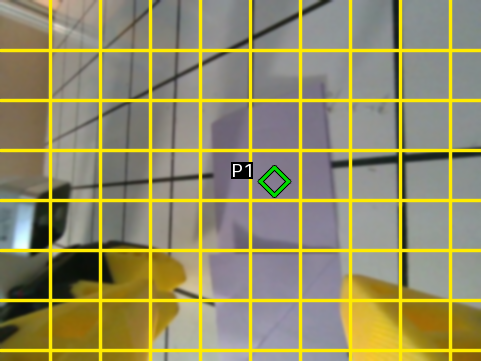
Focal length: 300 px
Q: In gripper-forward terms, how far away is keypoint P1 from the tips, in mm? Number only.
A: 108
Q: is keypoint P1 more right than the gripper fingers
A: yes
